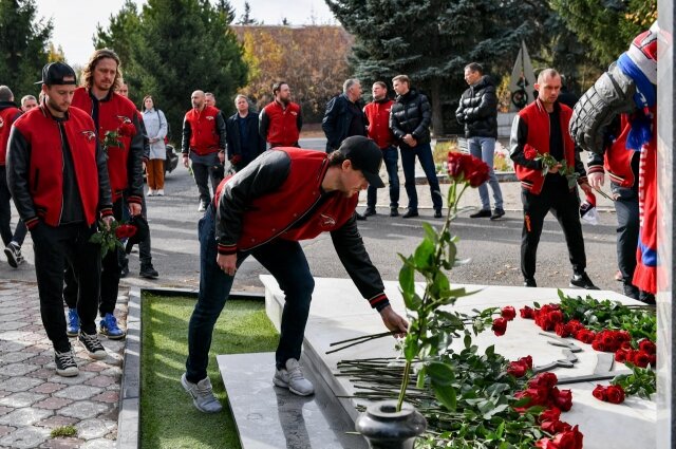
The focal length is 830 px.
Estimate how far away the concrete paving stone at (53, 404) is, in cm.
494.5
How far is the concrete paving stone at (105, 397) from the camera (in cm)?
505.5
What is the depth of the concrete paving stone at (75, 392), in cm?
513.7
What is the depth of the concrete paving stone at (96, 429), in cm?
456.6
